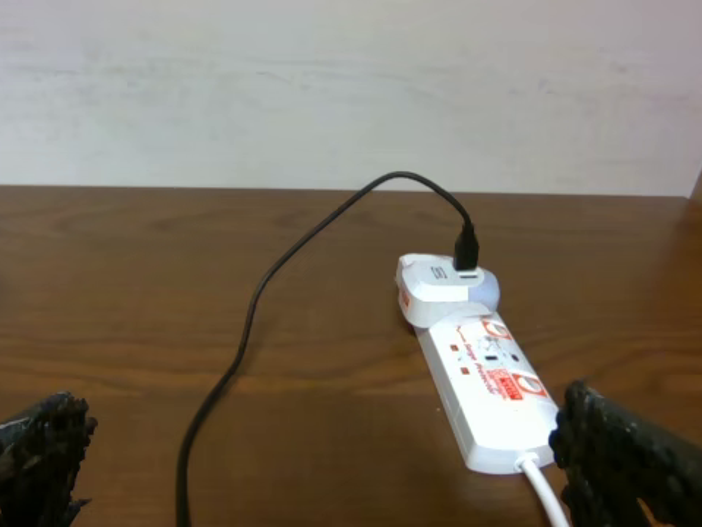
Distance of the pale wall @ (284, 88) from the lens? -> 0.545m
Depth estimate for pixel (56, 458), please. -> 0.079m
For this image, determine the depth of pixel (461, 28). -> 0.540m
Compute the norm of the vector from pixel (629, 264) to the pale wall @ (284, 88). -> 0.410m
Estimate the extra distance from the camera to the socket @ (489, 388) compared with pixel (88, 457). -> 0.043m
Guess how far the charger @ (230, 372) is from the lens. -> 0.321m
